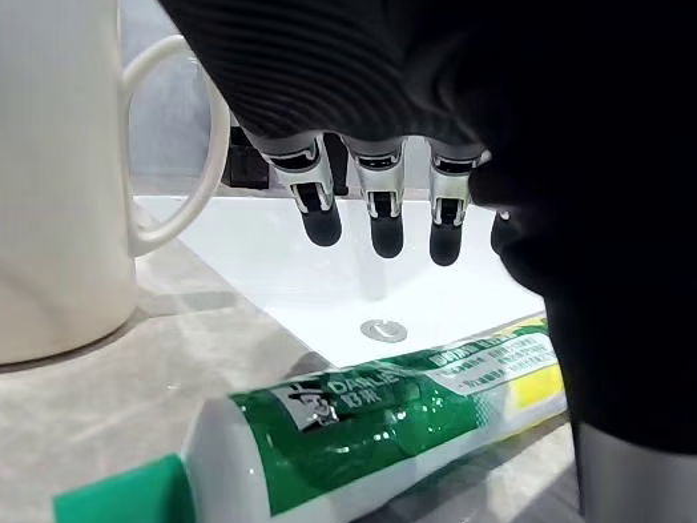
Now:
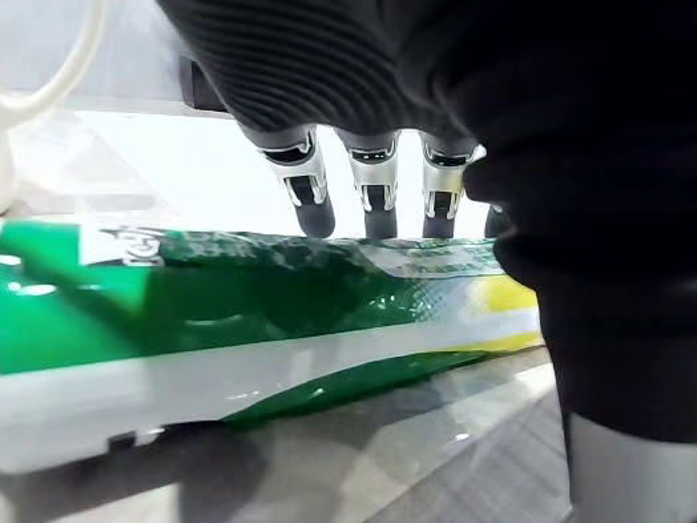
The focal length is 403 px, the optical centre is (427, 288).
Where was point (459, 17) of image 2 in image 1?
on the gripper
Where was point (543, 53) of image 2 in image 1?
on the gripper
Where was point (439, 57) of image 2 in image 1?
on the gripper
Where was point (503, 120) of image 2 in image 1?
on the gripper
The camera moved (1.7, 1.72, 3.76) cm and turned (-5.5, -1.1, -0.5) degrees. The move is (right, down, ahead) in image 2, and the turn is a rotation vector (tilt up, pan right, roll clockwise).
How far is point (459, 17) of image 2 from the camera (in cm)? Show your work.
Match in image 1: it moves with the camera, so can't triangulate
Depth ≈ 4.8 cm
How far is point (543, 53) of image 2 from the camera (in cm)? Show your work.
Match in image 1: it moves with the camera, so can't triangulate
Depth ≈ 4.5 cm
